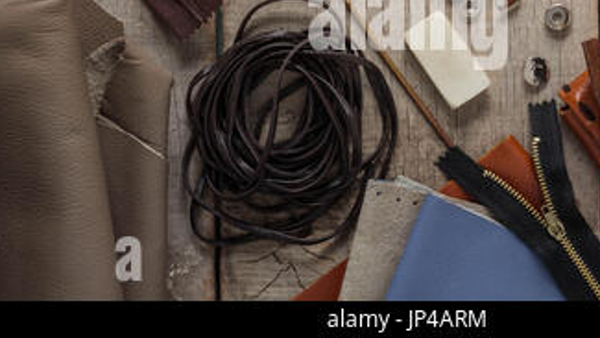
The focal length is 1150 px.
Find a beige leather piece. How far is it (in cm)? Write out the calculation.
Position in the image: (137, 205)
Opposite edges: (111, 122), (157, 300)
Size in pixels = sqrt((157 - 111)^2 + (300 - 122)^2) = 184 px
Actual size ≈ 8.4 cm
Depth = focal length * actual size / size in pixels = 1150 * 8.4 / 184 = 52.5 cm
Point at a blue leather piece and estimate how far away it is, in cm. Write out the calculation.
Position in the image: (468, 261)
Opposite edges: (405, 250), (551, 277)
Size in pixels = sqrt((551 - 405)^2 + (277 - 250)^2) = 148 px
Actual size ≈ 6.6 cm
Depth = focal length * actual size / size in pixels = 1150 * 6.6 / 148 = 51.3 cm
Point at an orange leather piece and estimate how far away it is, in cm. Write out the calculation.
Position in the image: (493, 161)
Opposite edges: (294, 300), (530, 157)
Size in pixels = sqrt((530 - 294)^2 + (300 - 157)^2) = 276 px
Actual size ≈ 12.8 cm
Depth = focal length * actual size / size in pixels = 1150 * 12.8 / 276 = 53.3 cm
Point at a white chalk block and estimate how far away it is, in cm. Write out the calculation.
Position in the image: (445, 60)
Opposite edges: (421, 21), (471, 96)
Size in pixels = sqrt((471 - 421)^2 + (96 - 21)^2) = 90 px
Actual size ≈ 4.2 cm
Depth = focal length * actual size / size in pixels = 1150 * 4.2 / 90 = 53.7 cm
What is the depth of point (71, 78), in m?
0.495
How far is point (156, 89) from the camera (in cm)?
53.0
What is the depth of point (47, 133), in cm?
49.1
